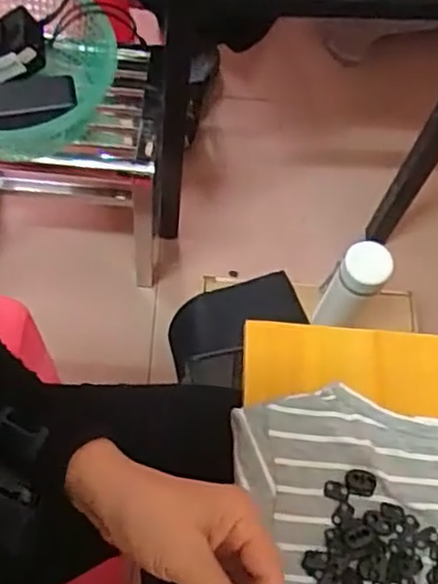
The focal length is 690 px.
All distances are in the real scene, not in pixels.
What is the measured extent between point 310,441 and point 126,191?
0.674m

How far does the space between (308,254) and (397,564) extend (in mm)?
774

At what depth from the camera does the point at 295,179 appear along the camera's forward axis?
1247 mm

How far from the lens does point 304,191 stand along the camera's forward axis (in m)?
1.239

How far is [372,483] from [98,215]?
0.747 metres

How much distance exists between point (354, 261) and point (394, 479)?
378 millimetres

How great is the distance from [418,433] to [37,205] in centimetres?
80.1

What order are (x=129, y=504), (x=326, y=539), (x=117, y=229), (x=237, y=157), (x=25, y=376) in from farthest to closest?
(x=237, y=157) → (x=117, y=229) → (x=326, y=539) → (x=25, y=376) → (x=129, y=504)

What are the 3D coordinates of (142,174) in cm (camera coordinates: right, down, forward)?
(-9.6, -14.7, 85.5)

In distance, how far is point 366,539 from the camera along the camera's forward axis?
47.6cm

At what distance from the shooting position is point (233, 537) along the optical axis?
396mm

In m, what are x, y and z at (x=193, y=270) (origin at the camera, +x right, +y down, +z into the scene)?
(-0.046, -0.037, 1.214)

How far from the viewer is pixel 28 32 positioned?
82.9cm

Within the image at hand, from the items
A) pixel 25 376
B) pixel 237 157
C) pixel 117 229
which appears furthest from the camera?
pixel 237 157

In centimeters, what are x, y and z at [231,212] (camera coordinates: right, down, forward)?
(2.2, -14.1, 123.7)

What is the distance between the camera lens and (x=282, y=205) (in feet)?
4.056

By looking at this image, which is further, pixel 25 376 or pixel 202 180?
pixel 202 180

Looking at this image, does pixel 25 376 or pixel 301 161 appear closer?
pixel 25 376

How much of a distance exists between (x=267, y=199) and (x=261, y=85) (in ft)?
0.821

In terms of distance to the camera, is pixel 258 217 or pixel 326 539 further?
pixel 258 217

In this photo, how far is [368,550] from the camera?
1.569ft

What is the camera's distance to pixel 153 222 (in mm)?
1141

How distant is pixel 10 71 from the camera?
2.715ft
